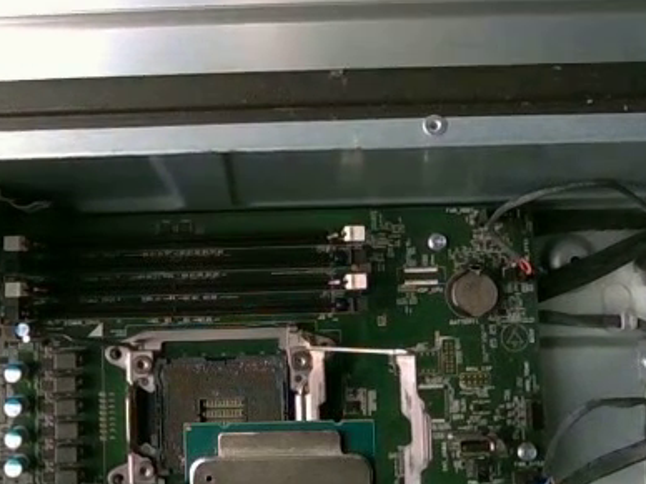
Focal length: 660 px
### The surface at column 42, row 115 from the surface at column 40, row 260, distance?
a. 16 centimeters b. 50 centimeters c. 28 centimeters
a

### Camera-to-surface at column 212, row 135 range?
a. 15 centimeters b. 30 centimeters c. 59 centimeters d. 8 centimeters
a

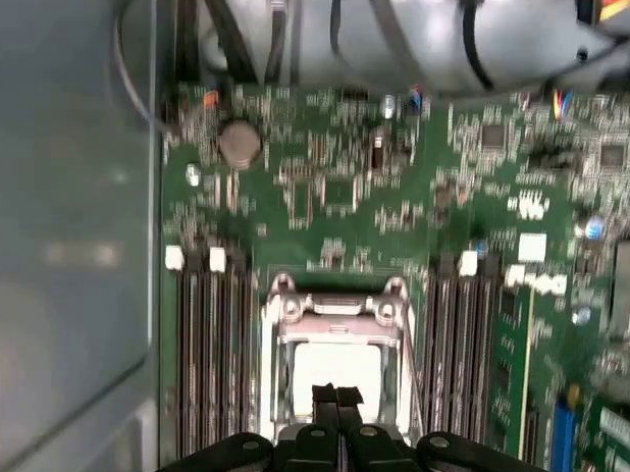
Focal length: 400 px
### The surface at column 526, row 126 from the surface at column 364, row 109, distance?
a. 8 centimeters b. 15 centimeters
a

### Camera-to-surface at column 104, row 317 range?
a. 8 centimeters b. 16 centimeters
b

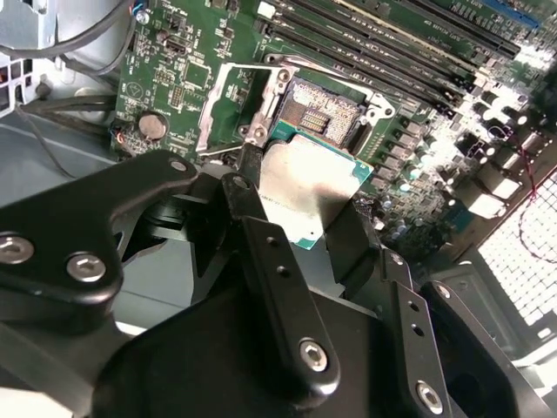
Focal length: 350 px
### The surface at column 499, row 189 from the surface at column 436, row 91, distance?
a. 5 centimeters b. 9 centimeters
b

### Camera-to-surface at column 384, row 218 range?
a. 135 centimeters b. 30 centimeters c. 63 centimeters d. 288 centimeters
b

